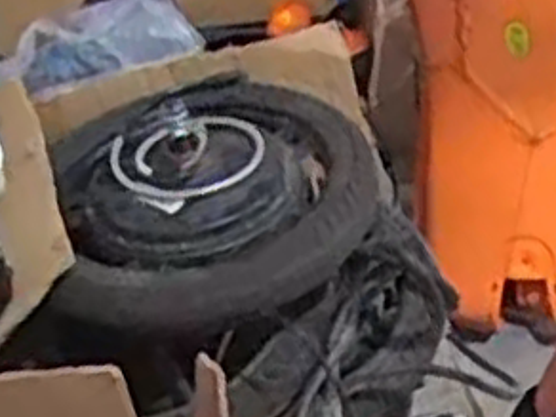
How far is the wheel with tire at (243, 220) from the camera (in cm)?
127.7
